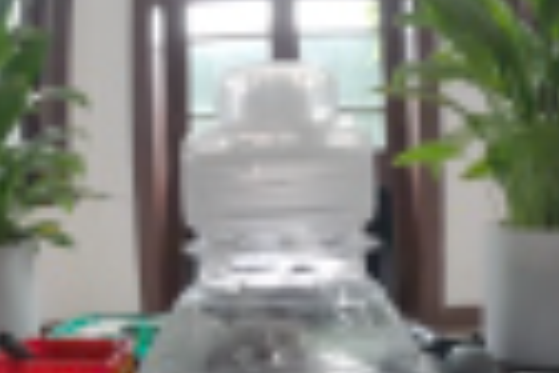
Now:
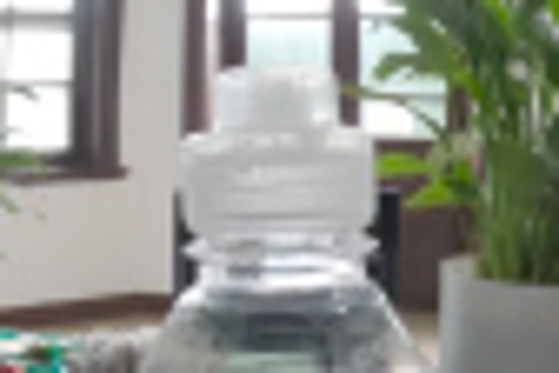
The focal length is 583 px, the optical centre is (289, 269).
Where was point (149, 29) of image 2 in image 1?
[96, 54]
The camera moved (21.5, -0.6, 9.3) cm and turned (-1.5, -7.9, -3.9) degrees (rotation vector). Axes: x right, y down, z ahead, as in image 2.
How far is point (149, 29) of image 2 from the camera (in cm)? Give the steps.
Same point in image 1: (96, 54)
Lens distortion: too large to triangulate
Estimated depth: about 320.0 cm
